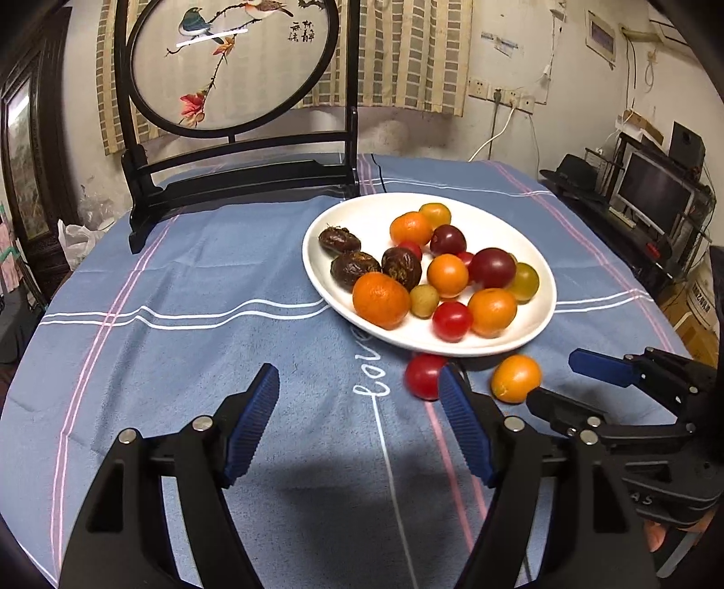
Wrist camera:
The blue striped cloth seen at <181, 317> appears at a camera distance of 22.4 centimetres.
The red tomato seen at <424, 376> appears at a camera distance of 17.2 centimetres.
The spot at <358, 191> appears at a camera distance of 35.6 centimetres.
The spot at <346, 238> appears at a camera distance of 26.3 centimetres.
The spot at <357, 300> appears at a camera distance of 20.2 centimetres.
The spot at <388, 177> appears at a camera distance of 48.0 centimetres.
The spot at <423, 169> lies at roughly 52.7 centimetres from the camera.
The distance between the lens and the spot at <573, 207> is 87.7 centimetres.
